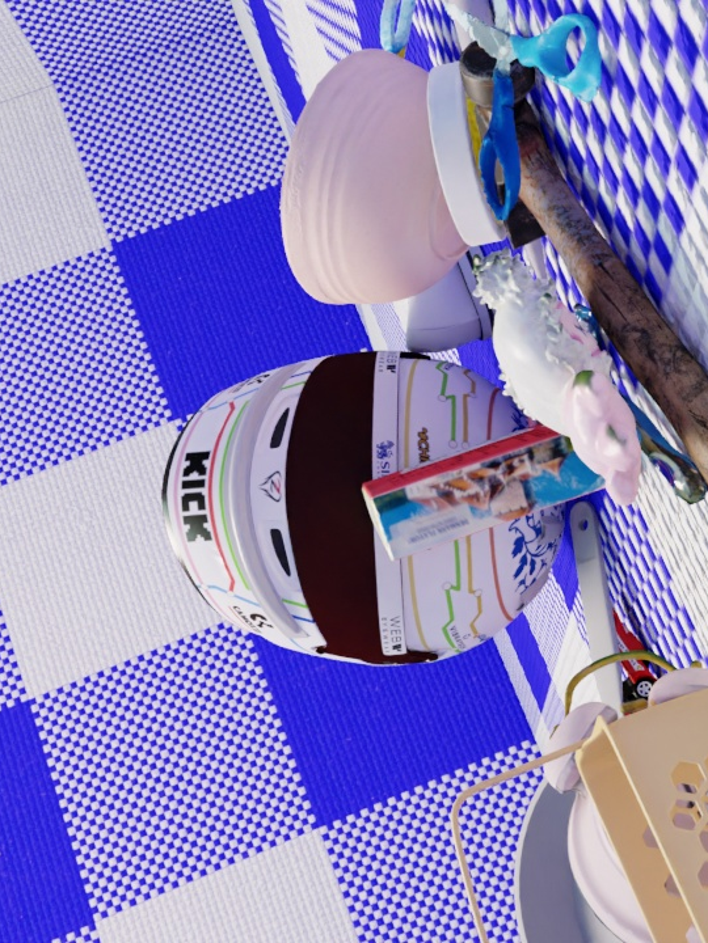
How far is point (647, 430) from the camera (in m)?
0.575
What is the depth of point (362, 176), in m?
0.672
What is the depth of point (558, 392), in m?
0.470
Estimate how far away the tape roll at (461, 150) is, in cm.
63.4
